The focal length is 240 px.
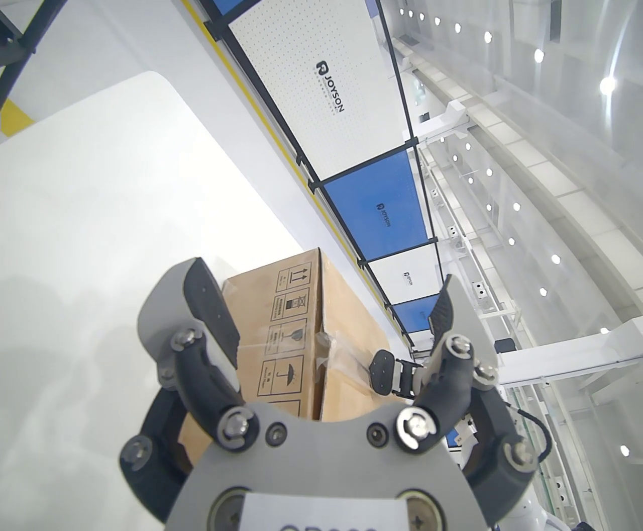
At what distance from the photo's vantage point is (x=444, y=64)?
7176 millimetres

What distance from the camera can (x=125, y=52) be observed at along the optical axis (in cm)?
96.3

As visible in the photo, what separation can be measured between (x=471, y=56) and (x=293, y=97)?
25.068ft

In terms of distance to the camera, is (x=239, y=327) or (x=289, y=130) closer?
(x=239, y=327)

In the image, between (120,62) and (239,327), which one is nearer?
(239,327)

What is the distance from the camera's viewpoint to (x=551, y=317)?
633.9 cm

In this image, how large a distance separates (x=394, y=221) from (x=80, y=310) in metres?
3.070

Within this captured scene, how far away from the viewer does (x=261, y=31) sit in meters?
1.661

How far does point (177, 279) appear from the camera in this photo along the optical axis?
0.083m

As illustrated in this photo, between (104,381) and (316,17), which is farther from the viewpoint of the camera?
(316,17)

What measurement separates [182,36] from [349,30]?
1127mm

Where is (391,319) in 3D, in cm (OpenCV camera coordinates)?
(122.7, 101.4, 457.9)

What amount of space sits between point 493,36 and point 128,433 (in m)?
9.008

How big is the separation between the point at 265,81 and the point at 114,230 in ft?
7.345

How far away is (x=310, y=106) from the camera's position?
6.728 ft

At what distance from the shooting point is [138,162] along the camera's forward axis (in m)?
0.286

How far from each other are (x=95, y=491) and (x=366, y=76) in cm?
246.2

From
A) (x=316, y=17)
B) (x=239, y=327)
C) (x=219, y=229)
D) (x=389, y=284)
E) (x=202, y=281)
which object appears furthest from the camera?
(x=389, y=284)

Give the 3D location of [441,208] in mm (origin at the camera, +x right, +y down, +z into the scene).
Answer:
(3280, -1657, 6877)

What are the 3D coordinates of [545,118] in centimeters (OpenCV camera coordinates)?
(510.4, -344.5, 516.7)

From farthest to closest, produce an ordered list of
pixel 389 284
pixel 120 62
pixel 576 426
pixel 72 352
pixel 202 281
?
pixel 576 426 > pixel 389 284 > pixel 120 62 > pixel 72 352 > pixel 202 281

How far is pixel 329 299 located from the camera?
0.288m

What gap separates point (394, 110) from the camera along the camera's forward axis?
6.787 feet
